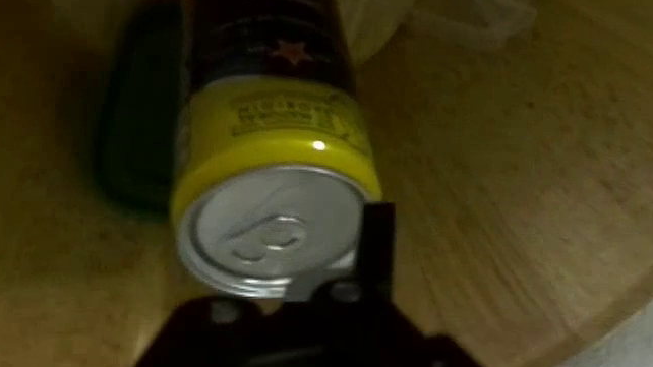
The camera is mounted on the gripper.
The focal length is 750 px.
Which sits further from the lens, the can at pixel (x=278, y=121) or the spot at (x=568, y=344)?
spot at (x=568, y=344)
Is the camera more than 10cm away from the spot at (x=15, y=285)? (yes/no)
yes
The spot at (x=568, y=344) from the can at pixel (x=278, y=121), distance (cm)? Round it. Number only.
14
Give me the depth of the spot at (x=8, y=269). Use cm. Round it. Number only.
29
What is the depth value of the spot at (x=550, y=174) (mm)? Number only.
269
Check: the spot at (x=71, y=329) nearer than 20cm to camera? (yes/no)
no
